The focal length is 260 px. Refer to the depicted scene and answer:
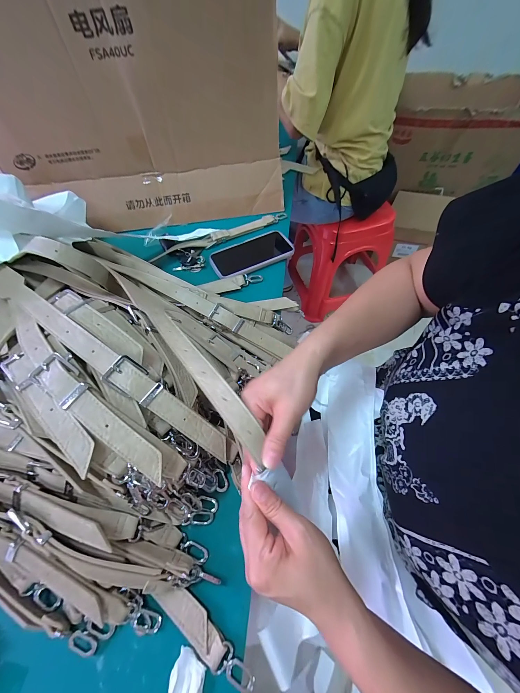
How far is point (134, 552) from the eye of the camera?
268mm

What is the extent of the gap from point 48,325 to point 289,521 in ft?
1.03

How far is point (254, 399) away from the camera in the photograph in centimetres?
24.9

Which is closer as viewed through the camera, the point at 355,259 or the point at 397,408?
the point at 397,408

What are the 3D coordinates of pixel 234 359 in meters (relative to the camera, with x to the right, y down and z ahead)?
(-0.039, 0.019, 0.384)

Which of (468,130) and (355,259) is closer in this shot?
(468,130)

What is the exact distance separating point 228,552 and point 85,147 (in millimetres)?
773

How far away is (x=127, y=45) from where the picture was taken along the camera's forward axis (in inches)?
17.66

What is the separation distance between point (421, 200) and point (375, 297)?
4.021 feet

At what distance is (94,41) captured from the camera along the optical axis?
1.449ft

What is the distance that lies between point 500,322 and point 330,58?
75.2cm

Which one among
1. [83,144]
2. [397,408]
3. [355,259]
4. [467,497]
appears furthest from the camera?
[355,259]

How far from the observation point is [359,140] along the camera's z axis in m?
0.73

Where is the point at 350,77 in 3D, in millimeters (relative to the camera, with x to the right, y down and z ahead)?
(200, -599, 569)

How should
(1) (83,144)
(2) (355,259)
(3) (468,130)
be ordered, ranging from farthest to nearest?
1. (2) (355,259)
2. (3) (468,130)
3. (1) (83,144)

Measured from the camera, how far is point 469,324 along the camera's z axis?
0.655 ft

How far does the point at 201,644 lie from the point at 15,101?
873mm

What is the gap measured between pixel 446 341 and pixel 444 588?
0.620 feet

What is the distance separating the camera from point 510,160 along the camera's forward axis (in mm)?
1037

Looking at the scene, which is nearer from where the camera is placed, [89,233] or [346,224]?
[89,233]

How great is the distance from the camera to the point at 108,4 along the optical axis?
0.42m

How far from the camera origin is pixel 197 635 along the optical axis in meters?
0.26

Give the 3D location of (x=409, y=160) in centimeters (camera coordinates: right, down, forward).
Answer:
(64.2, -80.2, 110.0)
